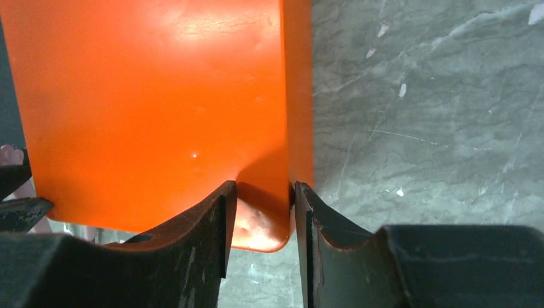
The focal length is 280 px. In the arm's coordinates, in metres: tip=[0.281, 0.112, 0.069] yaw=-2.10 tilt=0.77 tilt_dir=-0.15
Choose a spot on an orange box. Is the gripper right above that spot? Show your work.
Orange box: at (163, 83)
Spot straight below the gripper: (266, 187)
Gap right in the image: about -0.058 m
Gap up in the image: about 0.055 m
Image right, in the arm's axes = (cos(yaw), sin(yaw)) = (cos(-2.10), sin(-2.10)) = (-0.505, -0.863)
Image up, in the arm's axes = (-sin(yaw), cos(yaw)) = (0.863, -0.505)
Move = gap right * image right + gap up * image up = -0.058 * (-0.505, -0.863) + 0.055 * (0.863, -0.505) = (0.077, 0.022) m
New position = tip + move = (0.281, 0.112) + (0.077, 0.022) = (0.358, 0.134) m
Length of the move = sqrt(0.077^2 + 0.022^2) = 0.080 m
Lined up (within 0.02 m)? 0.080 >= 0.02, so no
